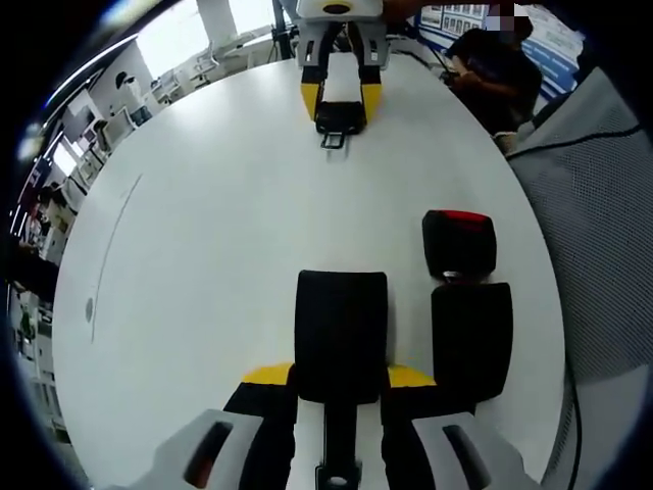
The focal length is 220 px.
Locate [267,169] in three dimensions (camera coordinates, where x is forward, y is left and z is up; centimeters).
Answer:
(20.1, 7.0, 9.3)

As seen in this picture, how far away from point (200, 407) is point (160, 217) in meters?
0.215

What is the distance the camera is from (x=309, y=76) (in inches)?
6.70

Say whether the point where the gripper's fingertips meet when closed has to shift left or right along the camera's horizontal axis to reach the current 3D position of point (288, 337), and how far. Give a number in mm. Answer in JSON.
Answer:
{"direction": "left", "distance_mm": 37}

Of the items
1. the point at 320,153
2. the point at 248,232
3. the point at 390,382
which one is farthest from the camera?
the point at 320,153

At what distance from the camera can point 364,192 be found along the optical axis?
0.591 ft

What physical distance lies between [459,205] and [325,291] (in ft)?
0.488

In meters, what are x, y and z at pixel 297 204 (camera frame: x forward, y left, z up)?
(0.180, 0.033, 0.048)

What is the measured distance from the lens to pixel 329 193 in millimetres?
182

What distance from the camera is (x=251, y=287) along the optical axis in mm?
156

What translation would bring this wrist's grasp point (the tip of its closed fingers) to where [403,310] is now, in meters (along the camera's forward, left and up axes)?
(0.026, -0.043, 0.024)

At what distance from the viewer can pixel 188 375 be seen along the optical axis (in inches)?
5.12

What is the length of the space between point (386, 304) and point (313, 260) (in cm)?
7.2

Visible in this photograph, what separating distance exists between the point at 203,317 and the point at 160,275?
80 mm

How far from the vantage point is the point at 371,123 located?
0.720ft

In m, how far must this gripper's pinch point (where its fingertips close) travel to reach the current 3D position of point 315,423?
0.055

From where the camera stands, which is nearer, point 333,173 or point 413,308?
point 413,308

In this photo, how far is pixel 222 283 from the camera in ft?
0.520

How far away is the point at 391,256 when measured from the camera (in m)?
0.157

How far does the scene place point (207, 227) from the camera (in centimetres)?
18.1

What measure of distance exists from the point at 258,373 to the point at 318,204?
13.7 cm

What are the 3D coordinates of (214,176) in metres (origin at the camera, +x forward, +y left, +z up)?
(0.208, 0.140, 0.098)

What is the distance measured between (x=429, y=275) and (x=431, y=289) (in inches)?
0.43

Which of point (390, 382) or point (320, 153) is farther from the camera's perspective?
point (320, 153)

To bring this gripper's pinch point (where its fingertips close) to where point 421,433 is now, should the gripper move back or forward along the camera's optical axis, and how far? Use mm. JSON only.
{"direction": "back", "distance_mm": 69}

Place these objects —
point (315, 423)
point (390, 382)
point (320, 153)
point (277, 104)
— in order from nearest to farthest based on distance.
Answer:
point (390, 382) → point (315, 423) → point (320, 153) → point (277, 104)
